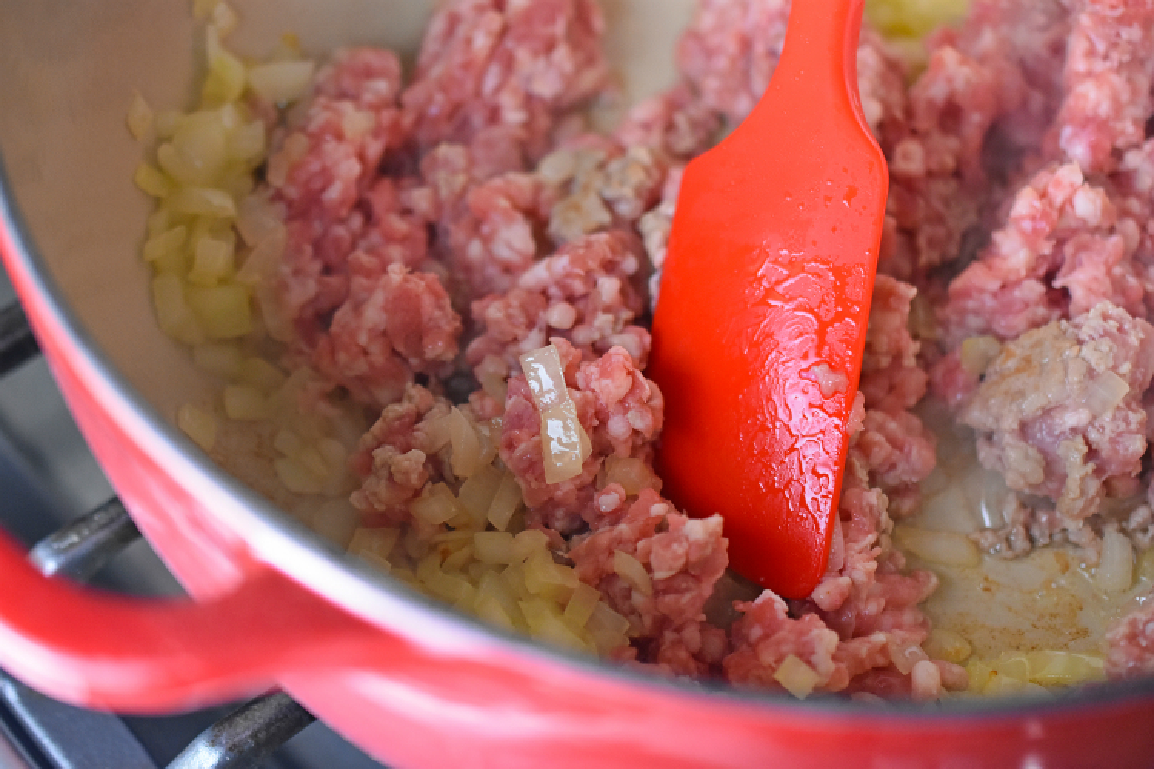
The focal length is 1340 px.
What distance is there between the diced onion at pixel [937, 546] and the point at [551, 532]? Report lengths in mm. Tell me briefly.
Looks like 94mm.
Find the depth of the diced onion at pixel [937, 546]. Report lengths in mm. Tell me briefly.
Roughly 322mm from the viewpoint.
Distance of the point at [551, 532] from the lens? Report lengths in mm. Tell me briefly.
Around 303mm.
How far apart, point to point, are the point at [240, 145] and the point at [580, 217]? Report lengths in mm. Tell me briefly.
Looks like 87mm.
